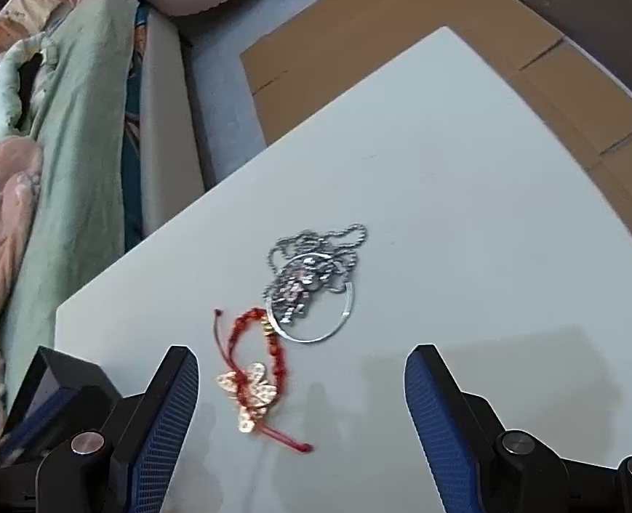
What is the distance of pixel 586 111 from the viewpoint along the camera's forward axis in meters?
0.641

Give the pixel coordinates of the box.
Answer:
(52, 397)

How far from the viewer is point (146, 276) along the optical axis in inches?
13.57

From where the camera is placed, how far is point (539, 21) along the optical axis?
0.753 meters

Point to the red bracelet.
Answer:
(257,366)

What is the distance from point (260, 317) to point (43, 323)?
0.311m

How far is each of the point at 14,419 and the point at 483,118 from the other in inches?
15.64

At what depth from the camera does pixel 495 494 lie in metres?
0.068

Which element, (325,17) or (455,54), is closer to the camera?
(455,54)

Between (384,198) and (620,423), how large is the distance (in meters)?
0.172

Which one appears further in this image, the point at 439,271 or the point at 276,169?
the point at 276,169

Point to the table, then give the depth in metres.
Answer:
(546,251), 0.188 metres

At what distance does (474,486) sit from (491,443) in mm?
11

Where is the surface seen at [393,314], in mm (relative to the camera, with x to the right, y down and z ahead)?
(39, 29, 223)

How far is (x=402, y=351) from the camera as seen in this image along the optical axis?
21.3cm

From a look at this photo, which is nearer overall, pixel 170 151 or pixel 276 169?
pixel 276 169

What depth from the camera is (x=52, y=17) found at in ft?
4.260

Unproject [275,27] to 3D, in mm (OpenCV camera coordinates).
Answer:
(-122, -710, 1260)

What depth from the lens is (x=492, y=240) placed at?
20.6cm

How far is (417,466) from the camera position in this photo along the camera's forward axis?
18.6cm
